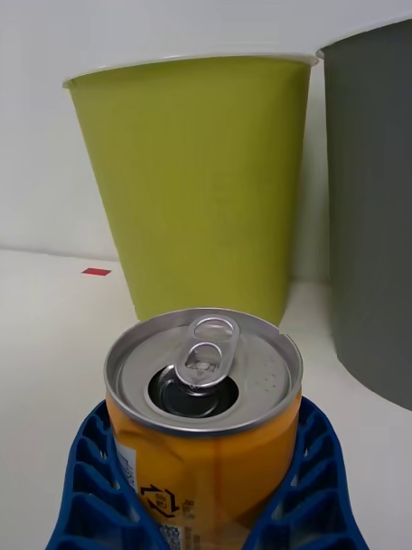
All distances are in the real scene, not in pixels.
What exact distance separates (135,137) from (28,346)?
0.24 meters

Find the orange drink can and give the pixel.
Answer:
(203,411)

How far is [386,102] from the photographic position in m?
0.18

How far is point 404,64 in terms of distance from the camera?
0.16 meters

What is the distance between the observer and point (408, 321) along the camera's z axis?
0.22m

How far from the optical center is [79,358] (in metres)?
0.33

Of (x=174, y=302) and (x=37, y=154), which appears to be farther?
(x=37, y=154)

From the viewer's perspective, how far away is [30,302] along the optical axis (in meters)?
0.45

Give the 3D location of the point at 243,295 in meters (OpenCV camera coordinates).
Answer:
(0.032, 0.018, 0.307)

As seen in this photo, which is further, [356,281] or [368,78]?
[356,281]

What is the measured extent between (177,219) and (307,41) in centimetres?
22.7

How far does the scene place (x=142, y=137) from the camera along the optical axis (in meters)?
0.24

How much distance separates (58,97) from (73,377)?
1.220 ft

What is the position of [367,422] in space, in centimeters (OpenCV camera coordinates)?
(11.0, 10.1, 24.0)

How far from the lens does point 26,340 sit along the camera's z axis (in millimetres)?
367

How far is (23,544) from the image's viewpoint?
0.18 m

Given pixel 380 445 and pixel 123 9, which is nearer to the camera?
pixel 380 445

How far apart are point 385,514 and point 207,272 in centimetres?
18.9
